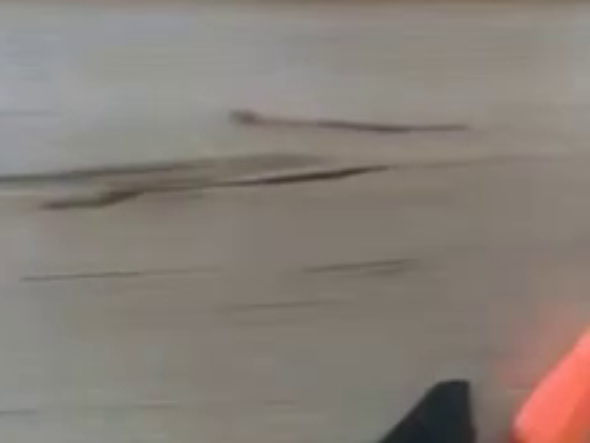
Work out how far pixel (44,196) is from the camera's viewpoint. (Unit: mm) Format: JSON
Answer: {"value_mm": 103}
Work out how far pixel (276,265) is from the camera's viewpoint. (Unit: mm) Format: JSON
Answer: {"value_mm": 101}
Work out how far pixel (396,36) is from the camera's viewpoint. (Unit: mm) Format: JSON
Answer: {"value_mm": 93}
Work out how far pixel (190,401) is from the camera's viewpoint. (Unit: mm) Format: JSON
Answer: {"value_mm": 107}
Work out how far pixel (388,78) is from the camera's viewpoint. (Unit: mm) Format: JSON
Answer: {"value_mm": 94}
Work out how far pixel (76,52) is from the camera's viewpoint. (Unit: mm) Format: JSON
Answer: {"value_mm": 98}
